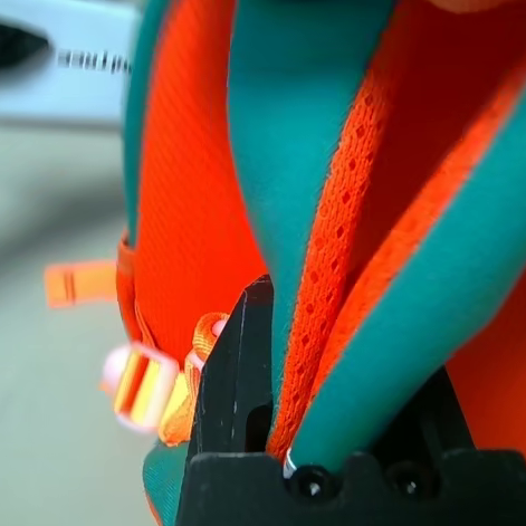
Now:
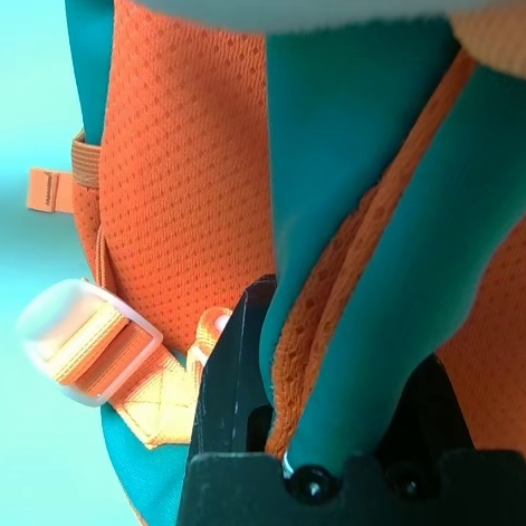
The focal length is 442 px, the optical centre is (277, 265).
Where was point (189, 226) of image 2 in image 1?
hidden
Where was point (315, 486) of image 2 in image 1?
on the gripper
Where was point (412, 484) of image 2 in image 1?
on the gripper
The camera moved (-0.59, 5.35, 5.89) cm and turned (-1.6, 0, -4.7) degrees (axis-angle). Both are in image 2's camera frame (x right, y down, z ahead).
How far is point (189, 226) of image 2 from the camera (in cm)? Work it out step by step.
Same point in image 1: hidden, so can't triangulate
Estimated depth ≈ 11.9 cm
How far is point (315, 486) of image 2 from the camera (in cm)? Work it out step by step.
Same point in image 1: it moves with the camera, so can't triangulate
Estimated depth ≈ 6.3 cm
